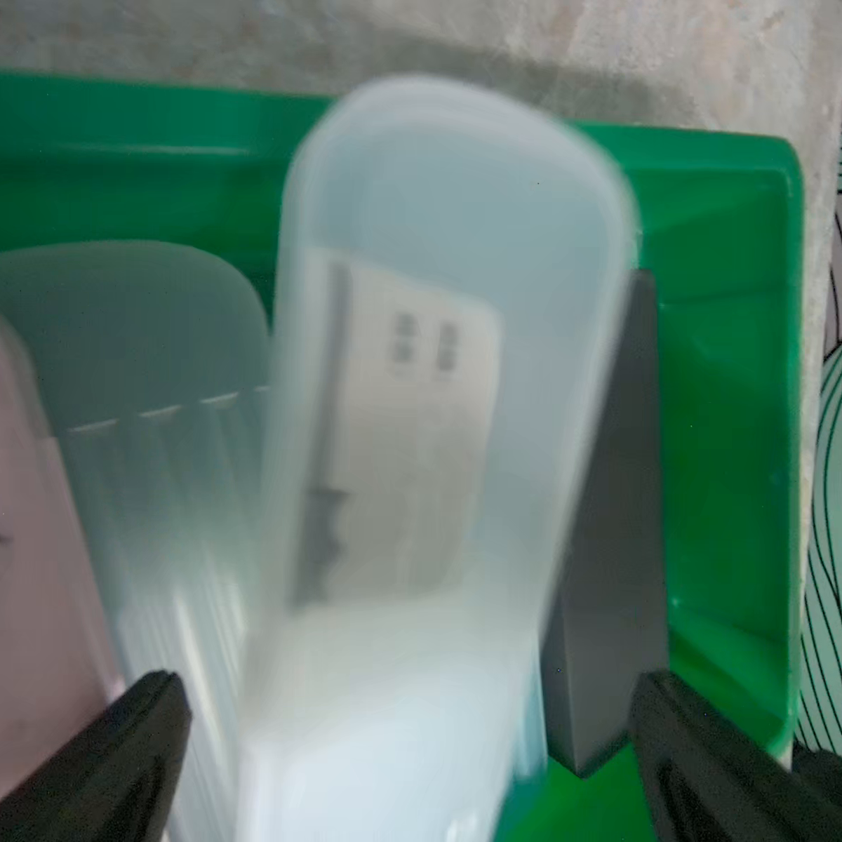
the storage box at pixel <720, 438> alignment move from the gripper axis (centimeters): right by 15.6, then down by 2.5
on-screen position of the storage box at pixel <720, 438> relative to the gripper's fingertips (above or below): above
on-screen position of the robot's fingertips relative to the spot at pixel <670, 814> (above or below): above
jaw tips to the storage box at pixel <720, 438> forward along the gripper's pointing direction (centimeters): 14.6
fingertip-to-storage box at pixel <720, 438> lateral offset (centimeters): right by 15.6
